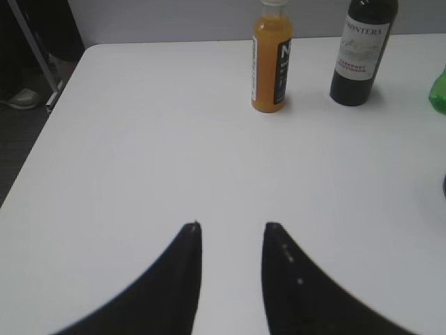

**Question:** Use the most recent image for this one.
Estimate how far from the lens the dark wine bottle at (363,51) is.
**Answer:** 45cm

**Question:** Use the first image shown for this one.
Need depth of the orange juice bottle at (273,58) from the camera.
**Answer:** 45cm

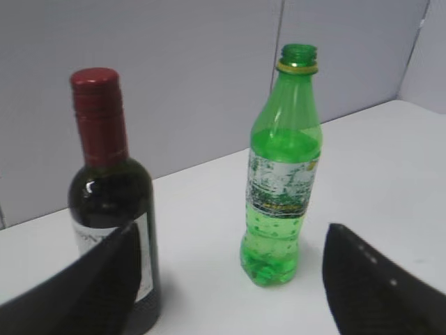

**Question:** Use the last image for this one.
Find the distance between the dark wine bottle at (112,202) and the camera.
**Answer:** 21cm

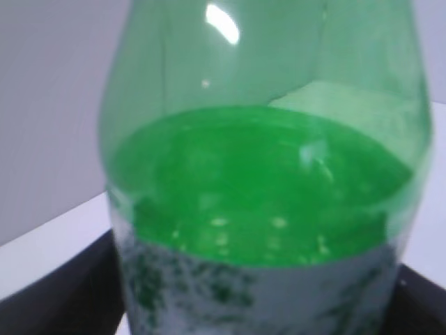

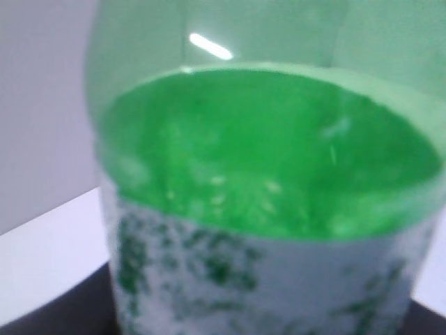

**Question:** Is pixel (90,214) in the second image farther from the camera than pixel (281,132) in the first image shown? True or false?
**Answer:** false

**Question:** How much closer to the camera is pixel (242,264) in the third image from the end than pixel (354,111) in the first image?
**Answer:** 18cm

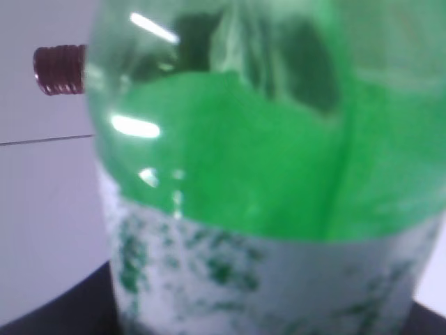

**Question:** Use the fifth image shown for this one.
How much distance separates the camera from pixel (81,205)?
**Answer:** 41cm

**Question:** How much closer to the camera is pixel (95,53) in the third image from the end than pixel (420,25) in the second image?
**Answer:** 44cm

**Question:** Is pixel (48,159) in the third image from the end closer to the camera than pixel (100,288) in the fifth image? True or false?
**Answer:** false

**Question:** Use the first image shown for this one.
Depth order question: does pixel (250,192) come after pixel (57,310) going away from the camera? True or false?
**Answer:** true

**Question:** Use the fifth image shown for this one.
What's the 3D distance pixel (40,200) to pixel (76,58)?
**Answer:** 27cm

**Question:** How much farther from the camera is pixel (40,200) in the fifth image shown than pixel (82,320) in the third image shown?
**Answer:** 32cm

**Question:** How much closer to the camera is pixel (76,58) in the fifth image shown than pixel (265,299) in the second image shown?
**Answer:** 11cm

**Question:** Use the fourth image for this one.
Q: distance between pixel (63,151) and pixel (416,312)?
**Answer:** 29cm

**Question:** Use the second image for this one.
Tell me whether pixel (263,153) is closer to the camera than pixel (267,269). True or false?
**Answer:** true

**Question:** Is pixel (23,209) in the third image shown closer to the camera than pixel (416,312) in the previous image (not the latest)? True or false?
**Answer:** false

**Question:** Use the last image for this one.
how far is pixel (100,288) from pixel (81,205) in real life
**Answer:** 36cm

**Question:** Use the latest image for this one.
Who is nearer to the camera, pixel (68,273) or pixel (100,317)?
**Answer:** pixel (100,317)

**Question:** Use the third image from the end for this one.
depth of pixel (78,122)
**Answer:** 28cm

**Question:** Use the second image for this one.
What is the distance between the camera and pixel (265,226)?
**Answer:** 29cm

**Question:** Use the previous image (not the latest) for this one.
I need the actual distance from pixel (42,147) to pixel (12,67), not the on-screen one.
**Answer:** 7cm

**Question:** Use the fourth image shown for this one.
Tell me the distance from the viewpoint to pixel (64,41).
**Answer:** 26cm

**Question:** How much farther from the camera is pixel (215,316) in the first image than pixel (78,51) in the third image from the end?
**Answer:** 5cm

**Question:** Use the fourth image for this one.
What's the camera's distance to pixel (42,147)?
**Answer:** 28cm

